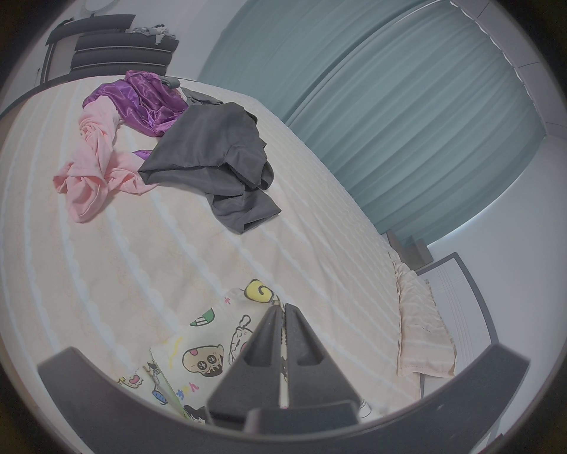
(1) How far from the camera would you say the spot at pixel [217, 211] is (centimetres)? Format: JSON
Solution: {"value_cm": 26.3}
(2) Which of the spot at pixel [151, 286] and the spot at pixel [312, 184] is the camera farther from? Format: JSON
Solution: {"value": "spot at pixel [312, 184]"}
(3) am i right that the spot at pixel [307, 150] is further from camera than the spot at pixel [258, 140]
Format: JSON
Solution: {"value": true}
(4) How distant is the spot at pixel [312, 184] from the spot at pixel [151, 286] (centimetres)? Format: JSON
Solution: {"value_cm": 63.9}
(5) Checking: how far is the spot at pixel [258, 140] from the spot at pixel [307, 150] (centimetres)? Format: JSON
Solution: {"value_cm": 69.8}
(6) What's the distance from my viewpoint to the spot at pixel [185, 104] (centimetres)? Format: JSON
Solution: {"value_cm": 32.2}
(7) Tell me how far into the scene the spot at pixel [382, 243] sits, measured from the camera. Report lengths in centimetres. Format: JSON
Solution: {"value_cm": 91.6}
